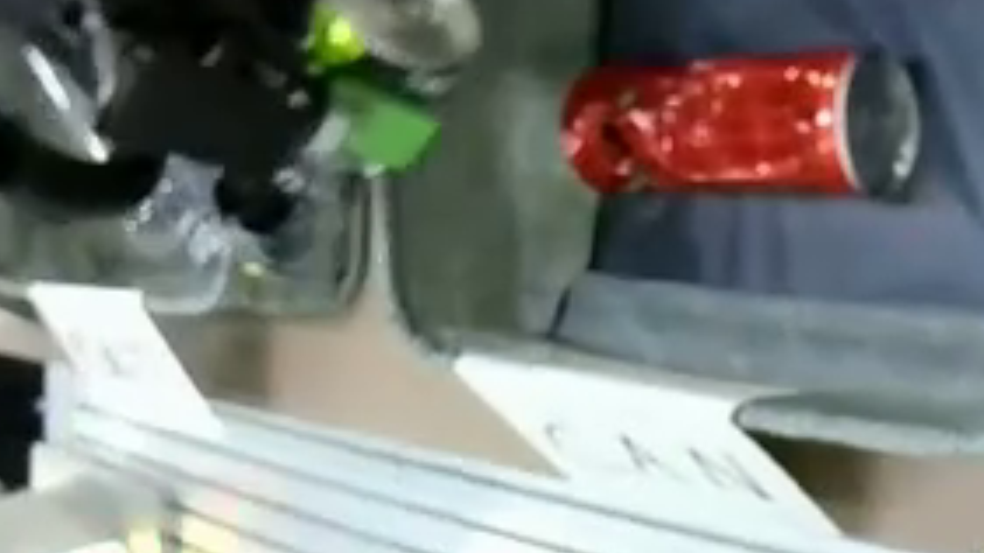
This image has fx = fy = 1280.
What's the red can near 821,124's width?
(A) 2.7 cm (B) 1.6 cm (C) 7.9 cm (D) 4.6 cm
D
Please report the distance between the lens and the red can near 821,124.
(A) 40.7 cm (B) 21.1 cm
A
